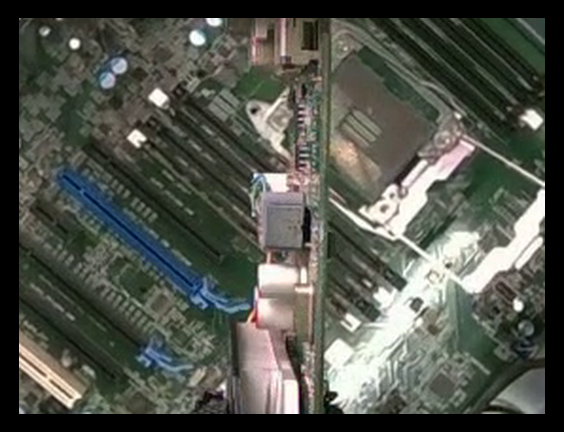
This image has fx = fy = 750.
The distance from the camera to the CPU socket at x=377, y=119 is 38.0 centimetres.
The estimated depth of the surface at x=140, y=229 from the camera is 37.2 centimetres.
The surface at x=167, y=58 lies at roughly 37.0 centimetres from the camera.
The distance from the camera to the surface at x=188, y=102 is 37.0 centimetres.
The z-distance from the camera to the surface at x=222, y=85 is 37.4 centimetres.
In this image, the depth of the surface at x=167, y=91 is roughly 36.9 centimetres.
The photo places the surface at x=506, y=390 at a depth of 41.0 centimetres.
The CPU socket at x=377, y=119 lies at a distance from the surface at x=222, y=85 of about 8.0 centimetres.
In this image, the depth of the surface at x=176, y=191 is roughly 37.5 centimetres.
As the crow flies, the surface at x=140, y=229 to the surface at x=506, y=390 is 21.3 centimetres.
